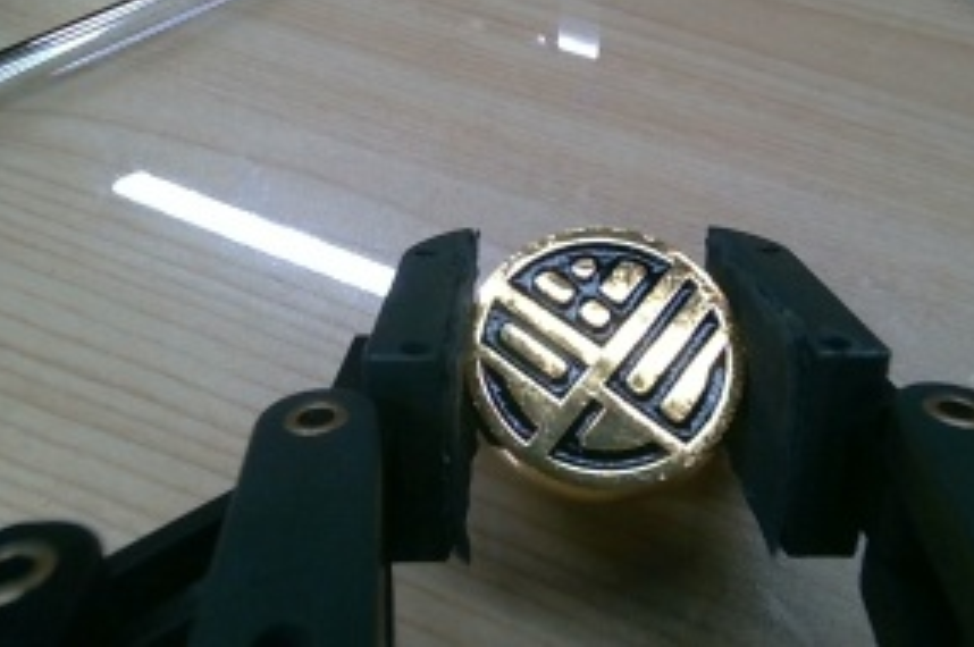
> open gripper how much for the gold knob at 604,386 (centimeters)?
3 centimeters
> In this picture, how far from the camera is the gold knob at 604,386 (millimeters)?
79 millimeters
